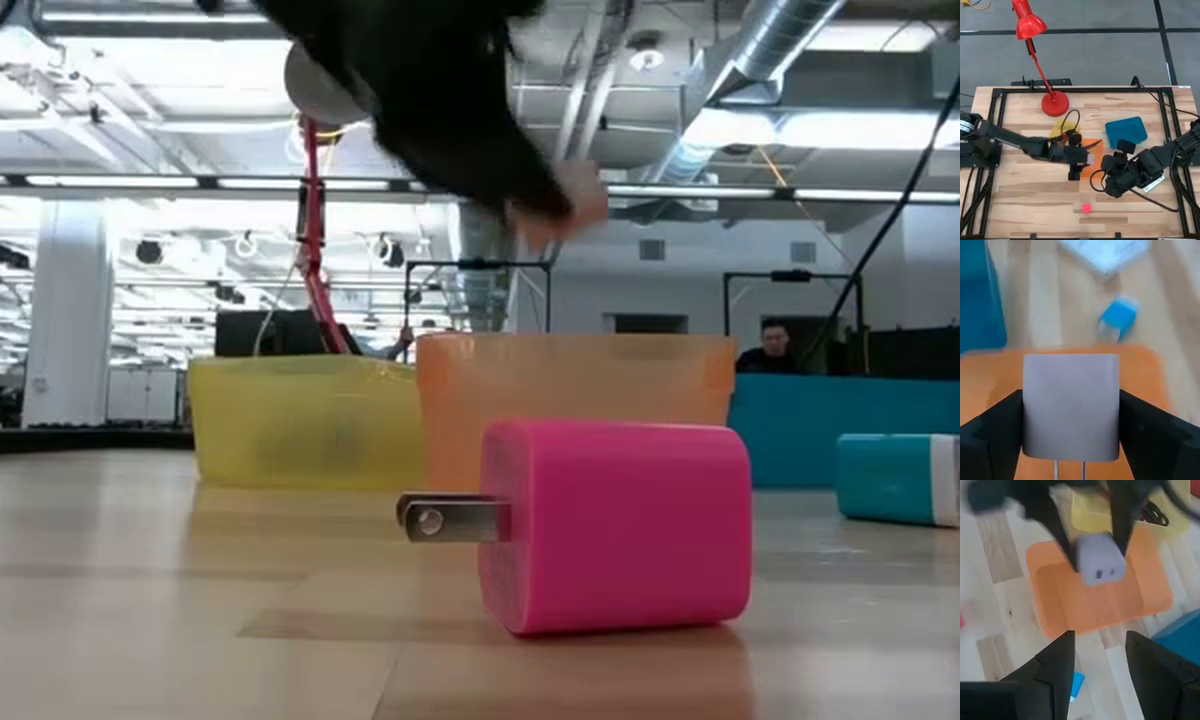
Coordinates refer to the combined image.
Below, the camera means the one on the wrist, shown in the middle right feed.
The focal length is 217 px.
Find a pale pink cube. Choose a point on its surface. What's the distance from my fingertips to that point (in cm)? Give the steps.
Where the fingertips would meet: pixel (1071, 400), depth ~ 11.0 cm
Pale pink cube: pixel (1069, 406), depth ~ 8.7 cm
Ahead = object depth - fingertip depth = 8.7 - 11.0 = -2.3 cm
Right of the fingertips ~ -0.3 cm
Down from the fingertips ~ -0.1 cm
Straight-line distance = sqrt(ahead**2 + right**2 + down**2) = sqrt((-2.3)**2 + (-0.3)**2 + (-0.1)**2) = 2.3 cm
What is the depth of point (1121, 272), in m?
0.31
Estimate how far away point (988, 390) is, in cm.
26.2
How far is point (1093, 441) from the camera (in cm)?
8.5
